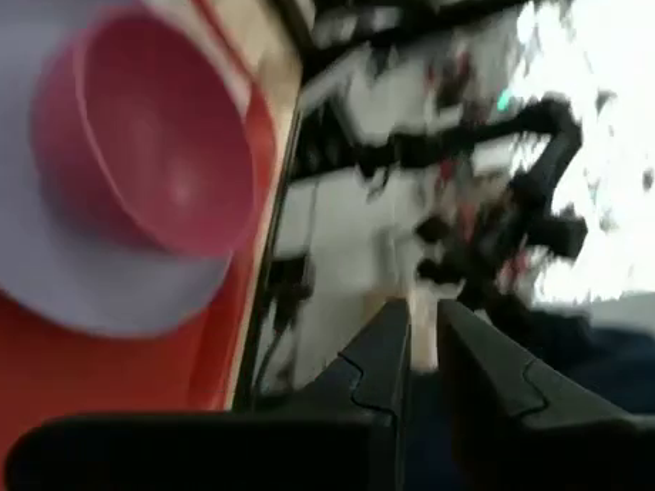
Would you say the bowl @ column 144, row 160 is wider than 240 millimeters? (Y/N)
N.

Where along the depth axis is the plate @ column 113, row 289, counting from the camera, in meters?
0.299 meters, roughly.

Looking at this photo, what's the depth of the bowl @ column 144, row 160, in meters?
Around 0.329 meters.

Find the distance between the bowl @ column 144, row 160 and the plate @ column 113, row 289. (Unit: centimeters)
About 9.5 centimeters apart.

